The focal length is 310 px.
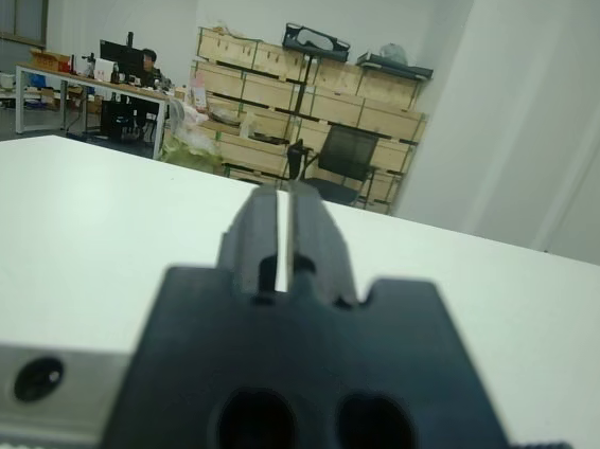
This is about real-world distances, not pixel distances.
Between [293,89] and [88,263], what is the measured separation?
9.358 feet

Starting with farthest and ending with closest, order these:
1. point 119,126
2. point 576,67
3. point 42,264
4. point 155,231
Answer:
point 119,126 → point 576,67 → point 155,231 → point 42,264

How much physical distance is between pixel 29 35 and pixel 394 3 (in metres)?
4.709

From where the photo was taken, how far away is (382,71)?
2.648 m

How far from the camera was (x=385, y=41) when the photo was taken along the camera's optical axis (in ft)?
9.175

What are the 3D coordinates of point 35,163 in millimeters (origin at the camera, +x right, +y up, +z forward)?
(-429, 99, 477)

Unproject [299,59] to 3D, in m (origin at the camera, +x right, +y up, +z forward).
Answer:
(-0.005, 1.477, 2.759)

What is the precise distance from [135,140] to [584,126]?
4.436m

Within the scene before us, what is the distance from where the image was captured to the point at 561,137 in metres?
2.208

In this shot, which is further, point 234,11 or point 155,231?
point 234,11

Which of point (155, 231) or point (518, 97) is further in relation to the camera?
point (518, 97)

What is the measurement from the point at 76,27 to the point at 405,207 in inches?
193.96

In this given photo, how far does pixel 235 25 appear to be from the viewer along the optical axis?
110.43 inches

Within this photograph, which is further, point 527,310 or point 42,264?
point 527,310

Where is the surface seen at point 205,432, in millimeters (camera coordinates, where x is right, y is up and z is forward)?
(-12, -27, 41)

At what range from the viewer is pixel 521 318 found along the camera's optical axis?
16.08 inches

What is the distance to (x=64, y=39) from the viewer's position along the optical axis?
4097 millimetres

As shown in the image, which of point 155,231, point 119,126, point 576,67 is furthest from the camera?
point 119,126

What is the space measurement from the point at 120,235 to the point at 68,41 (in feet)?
17.957

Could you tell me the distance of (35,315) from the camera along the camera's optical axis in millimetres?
221

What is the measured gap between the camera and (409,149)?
2672 millimetres

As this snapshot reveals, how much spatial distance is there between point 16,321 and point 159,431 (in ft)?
0.836

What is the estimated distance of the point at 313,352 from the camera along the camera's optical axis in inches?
2.04
